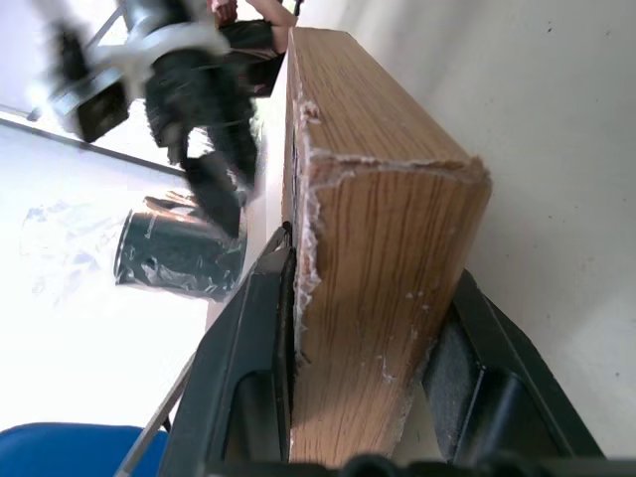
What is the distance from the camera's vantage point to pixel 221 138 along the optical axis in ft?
0.748

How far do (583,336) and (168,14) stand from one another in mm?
270

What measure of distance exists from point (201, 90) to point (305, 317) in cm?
19.6

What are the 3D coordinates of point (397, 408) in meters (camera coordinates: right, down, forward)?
(0.017, 0.037, 0.085)

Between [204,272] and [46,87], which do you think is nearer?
[46,87]

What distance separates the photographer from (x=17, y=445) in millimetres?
276

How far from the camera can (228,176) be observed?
23.8cm

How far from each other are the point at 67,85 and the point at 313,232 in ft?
0.727

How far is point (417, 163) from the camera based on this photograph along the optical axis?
0.058 meters

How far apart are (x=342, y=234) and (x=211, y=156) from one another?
197 mm

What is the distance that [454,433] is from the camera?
6.8cm

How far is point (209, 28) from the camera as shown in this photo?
24.1 cm

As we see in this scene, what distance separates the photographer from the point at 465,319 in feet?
0.224

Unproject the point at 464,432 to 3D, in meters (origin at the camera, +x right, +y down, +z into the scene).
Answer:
(0.025, 0.033, 0.067)

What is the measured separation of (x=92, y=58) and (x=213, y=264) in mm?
300

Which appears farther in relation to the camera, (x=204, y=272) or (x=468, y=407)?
(x=204, y=272)

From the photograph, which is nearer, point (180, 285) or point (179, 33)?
point (179, 33)

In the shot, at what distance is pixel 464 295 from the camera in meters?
0.073

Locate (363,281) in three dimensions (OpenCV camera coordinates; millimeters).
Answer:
(7, 7, 64)

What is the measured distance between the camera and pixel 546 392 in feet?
0.201

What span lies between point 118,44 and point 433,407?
25.0 cm

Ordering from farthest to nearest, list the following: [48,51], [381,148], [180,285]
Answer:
[180,285] → [48,51] → [381,148]

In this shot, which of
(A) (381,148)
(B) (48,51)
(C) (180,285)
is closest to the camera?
(A) (381,148)
